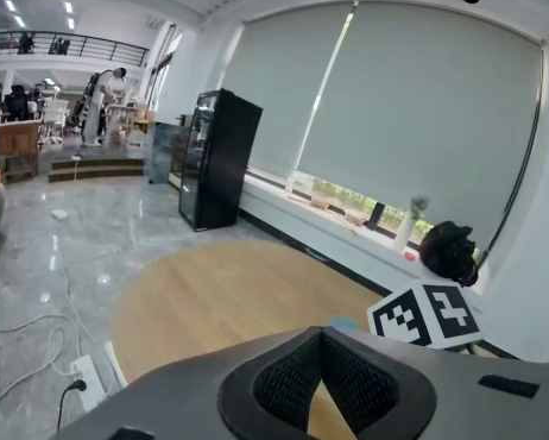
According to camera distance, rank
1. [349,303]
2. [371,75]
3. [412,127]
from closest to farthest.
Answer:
[349,303]
[412,127]
[371,75]

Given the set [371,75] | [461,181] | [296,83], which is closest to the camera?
[461,181]

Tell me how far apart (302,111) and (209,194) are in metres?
1.102

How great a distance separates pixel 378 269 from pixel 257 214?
46.07 inches

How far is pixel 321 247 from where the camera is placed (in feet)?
4.347

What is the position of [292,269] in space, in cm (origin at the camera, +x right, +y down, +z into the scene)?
(4.5, 12.6, 44.7)

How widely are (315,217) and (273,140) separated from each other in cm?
96.9

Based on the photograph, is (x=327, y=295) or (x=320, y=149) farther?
(x=320, y=149)

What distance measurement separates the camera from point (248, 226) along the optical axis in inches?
69.05

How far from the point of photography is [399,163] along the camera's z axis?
106.5cm

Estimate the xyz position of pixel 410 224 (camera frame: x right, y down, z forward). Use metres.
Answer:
(0.859, 0.011, 0.938)

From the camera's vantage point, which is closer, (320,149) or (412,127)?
(412,127)

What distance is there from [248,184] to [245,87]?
1.322 metres

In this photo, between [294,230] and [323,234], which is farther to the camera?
[294,230]

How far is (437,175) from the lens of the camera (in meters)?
0.897

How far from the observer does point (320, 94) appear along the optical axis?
141.2 centimetres

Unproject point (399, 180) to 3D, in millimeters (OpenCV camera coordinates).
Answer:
(878, -309, 1078)

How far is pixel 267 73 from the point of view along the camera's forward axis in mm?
1778

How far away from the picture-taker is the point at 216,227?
155.3 centimetres

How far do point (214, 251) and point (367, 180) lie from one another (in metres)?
1.221

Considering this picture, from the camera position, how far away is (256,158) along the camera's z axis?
1.977 m

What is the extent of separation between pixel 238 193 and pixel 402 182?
51.30 inches

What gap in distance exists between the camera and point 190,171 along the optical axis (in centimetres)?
140.1
